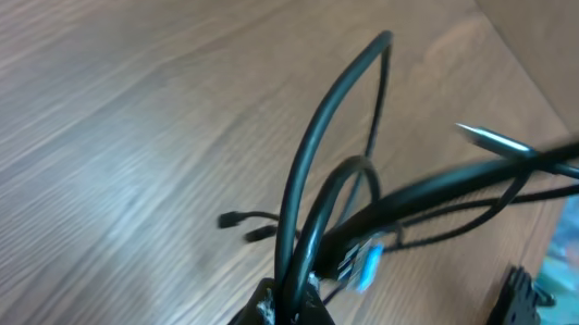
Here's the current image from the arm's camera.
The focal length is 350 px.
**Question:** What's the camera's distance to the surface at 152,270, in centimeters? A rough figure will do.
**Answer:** 36

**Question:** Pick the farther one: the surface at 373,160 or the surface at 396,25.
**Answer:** surface at 396,25

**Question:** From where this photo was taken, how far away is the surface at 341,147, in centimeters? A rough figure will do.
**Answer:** 51

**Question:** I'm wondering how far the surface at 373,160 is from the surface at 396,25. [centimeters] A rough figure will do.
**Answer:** 27

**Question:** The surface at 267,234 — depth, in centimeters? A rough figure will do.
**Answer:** 43

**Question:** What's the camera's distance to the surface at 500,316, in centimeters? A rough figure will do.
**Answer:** 54

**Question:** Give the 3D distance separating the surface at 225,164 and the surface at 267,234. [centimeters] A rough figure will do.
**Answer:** 10

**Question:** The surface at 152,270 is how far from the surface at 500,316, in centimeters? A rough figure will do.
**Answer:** 52

